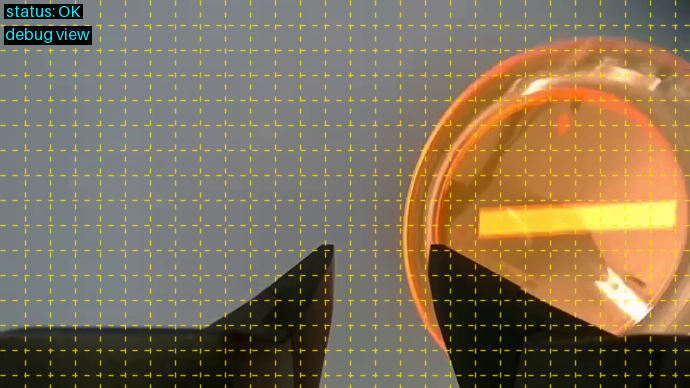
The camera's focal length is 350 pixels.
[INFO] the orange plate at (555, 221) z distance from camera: 16 cm.
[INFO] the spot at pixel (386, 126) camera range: 15 cm.
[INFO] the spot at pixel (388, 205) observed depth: 16 cm.
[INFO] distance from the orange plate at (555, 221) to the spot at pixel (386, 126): 9 cm.
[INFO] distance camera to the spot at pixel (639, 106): 15 cm.
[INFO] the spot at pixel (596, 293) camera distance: 16 cm.
